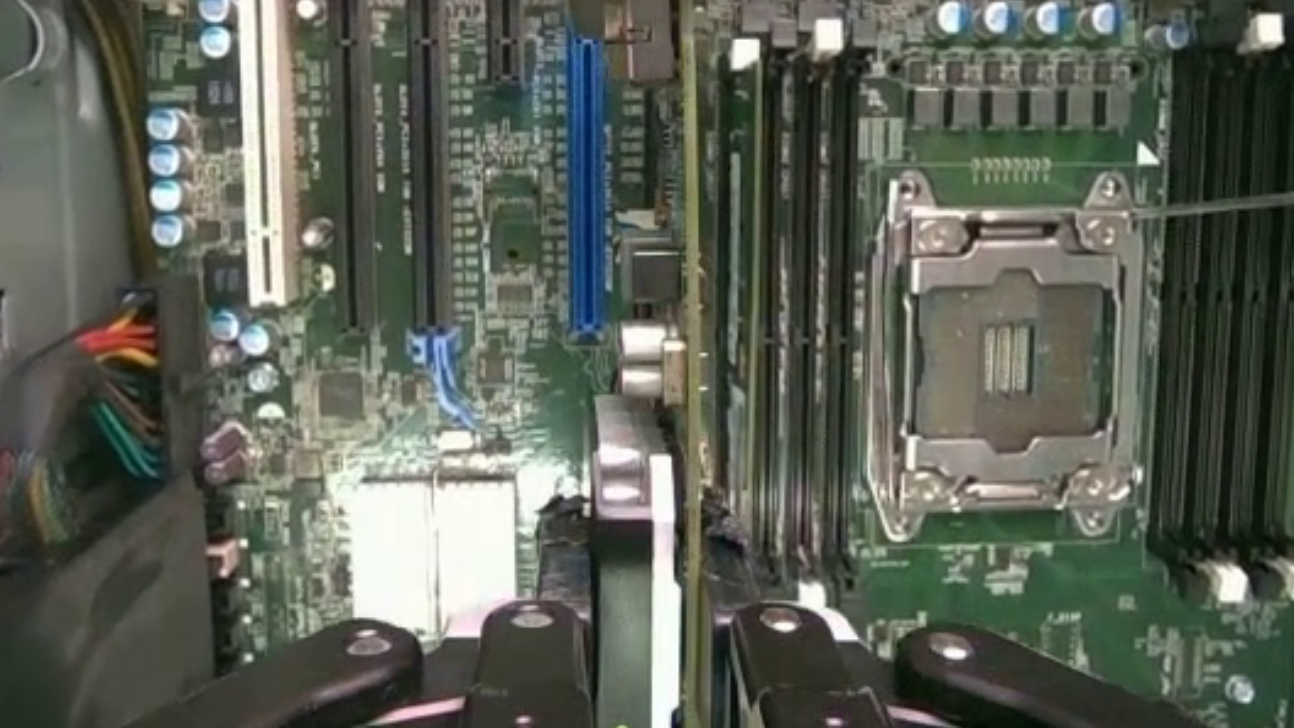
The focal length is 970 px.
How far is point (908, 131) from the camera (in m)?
0.259
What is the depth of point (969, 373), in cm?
26.4
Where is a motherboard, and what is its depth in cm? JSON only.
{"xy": [1003, 37], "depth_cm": 25.6}
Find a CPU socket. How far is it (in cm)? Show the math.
Location: (1003, 322)
Endpoints: (1002, 507), (1005, 208)
Size in pixels = √((1005 - 1002)² + (507 - 208)²) = 299 px
Real size ≈ 8.3 cm
Distance = focal length × real size / size in pixels = 970 × 8.3 / 299 = 26.9 cm
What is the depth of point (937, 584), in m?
0.272
